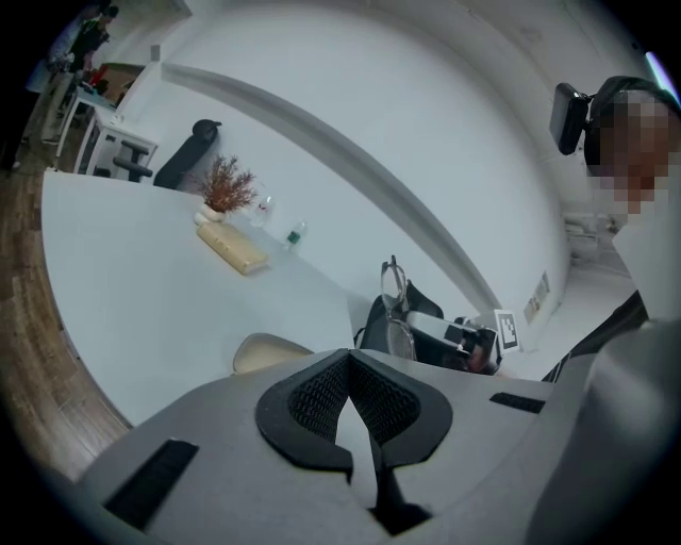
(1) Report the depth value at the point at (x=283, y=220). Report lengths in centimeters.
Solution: Roughly 95.8 cm.
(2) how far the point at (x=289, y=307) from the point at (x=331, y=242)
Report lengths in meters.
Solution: Roughly 0.612 m.
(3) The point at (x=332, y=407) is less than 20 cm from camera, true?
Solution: Yep.
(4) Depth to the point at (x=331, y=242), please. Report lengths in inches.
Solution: Roughly 39.7 in.
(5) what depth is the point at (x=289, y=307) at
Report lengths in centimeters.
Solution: Roughly 47.9 cm.
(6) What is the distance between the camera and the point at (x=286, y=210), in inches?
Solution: Roughly 37.2 in.
